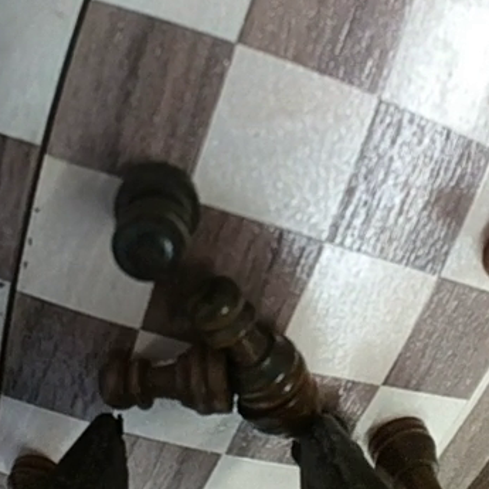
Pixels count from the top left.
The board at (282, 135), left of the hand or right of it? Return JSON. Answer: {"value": "right"}
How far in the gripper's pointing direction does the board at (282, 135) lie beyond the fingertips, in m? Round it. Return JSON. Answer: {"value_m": 0.02}
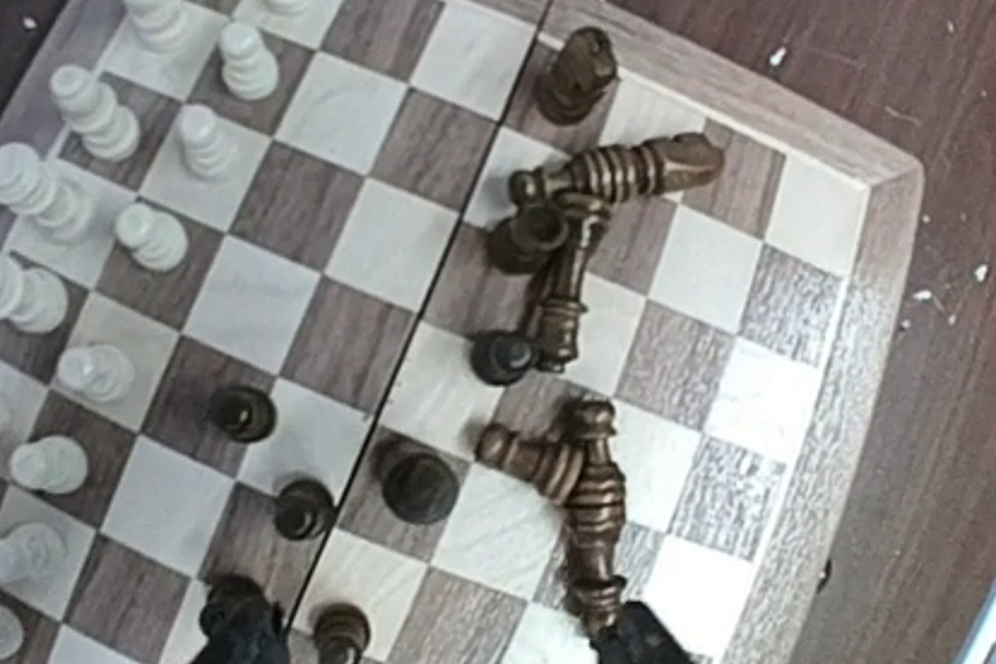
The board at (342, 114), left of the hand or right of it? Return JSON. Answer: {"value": "left"}
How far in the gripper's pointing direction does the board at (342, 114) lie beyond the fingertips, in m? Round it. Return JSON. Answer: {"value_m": 0.16}
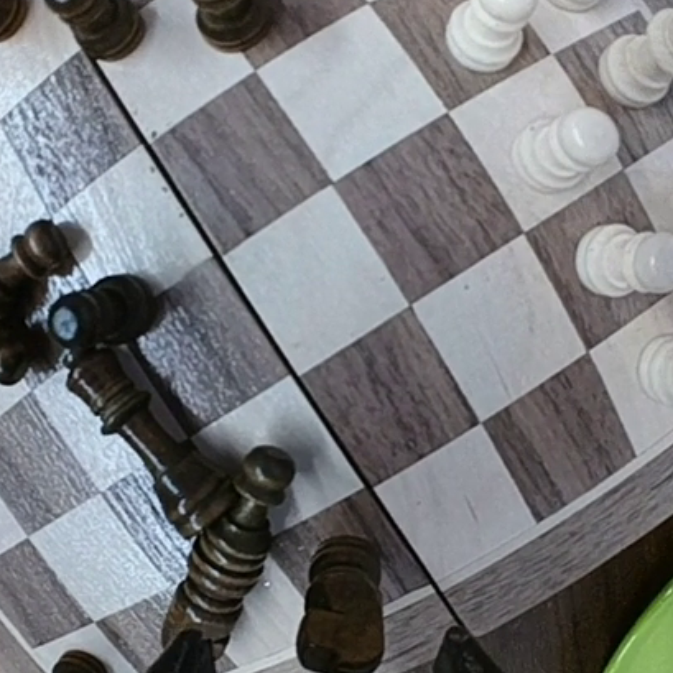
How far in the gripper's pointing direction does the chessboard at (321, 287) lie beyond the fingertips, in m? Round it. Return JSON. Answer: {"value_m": 0.05}
